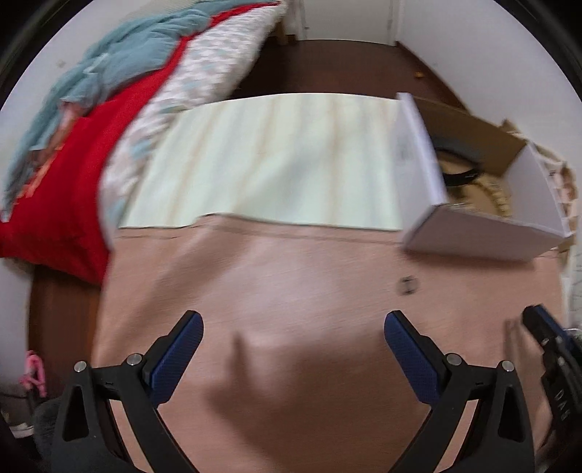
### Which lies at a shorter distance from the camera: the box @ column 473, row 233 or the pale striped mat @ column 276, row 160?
The closer one is the box.

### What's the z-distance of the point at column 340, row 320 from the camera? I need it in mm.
Approximately 153 mm.

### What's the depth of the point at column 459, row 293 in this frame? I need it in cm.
Looks like 14.9 cm.

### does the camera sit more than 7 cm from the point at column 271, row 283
Yes

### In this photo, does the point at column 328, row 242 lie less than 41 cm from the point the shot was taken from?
Yes

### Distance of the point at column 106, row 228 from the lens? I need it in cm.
Roughly 20.5 cm.

